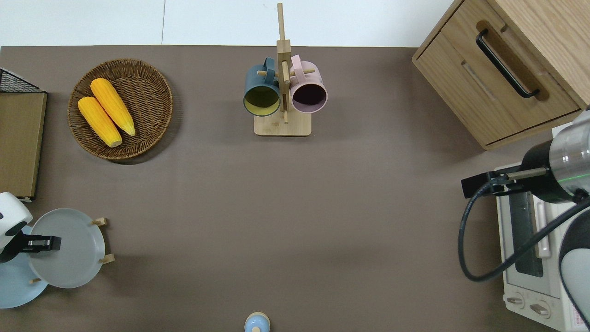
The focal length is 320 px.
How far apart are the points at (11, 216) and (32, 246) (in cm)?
11.1
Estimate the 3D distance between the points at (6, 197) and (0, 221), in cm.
4.2
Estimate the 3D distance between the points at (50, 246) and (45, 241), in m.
0.012
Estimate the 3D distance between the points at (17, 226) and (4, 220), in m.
0.020
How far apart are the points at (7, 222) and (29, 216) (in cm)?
2.9
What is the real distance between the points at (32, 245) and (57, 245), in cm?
5.5
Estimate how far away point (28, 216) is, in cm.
54.4
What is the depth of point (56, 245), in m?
0.664
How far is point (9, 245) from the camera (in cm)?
55.9
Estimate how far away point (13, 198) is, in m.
0.546
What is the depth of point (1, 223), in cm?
52.2
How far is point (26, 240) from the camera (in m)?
0.599
